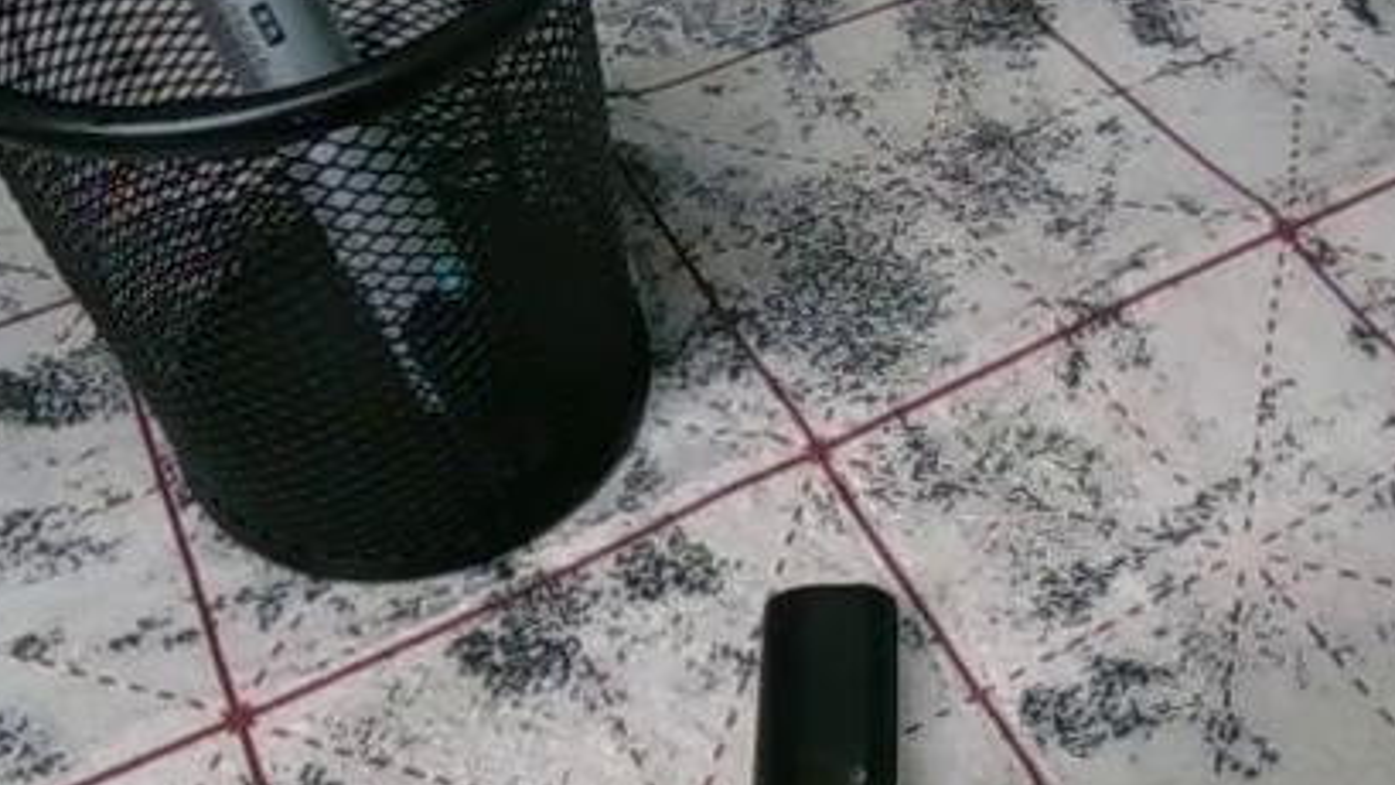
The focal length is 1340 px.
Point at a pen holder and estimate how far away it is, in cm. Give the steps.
Location: (359, 288)
Opposite edges: (2, 173), (604, 127)
Size in the image = √((604 − 2)² + (173 − 127)²) = 604 px
Actual size ≈ 7.6 cm
Depth = focal length × actual size / size in the image = 1340 × 7.6 / 604 = 16.9 cm
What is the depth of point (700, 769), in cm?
20.0
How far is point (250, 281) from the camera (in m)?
0.17
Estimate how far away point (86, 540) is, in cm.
22.4
